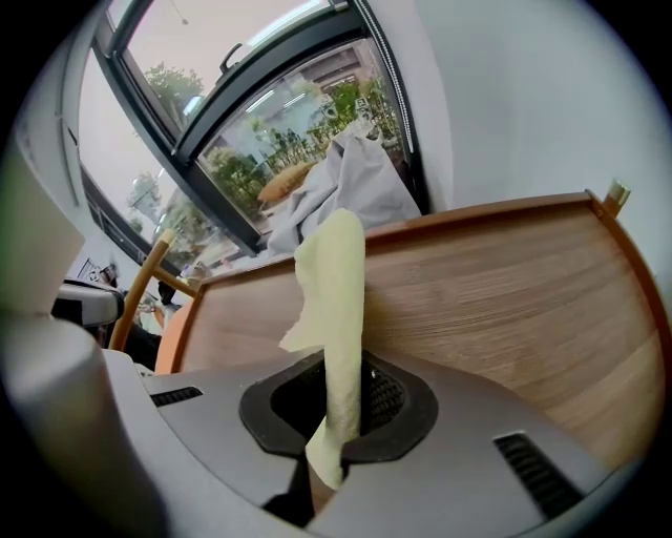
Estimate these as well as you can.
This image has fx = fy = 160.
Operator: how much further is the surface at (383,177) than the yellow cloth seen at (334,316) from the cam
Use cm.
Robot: 19cm
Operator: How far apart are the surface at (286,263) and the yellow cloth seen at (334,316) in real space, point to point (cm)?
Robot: 12cm
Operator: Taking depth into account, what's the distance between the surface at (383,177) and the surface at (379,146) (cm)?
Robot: 9cm
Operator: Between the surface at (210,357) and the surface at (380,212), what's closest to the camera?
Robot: the surface at (210,357)
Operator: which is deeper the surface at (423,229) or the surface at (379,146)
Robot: the surface at (379,146)
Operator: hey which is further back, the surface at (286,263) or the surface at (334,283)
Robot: the surface at (286,263)
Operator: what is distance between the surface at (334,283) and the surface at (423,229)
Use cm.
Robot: 9cm
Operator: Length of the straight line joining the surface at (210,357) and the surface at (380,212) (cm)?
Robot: 37cm
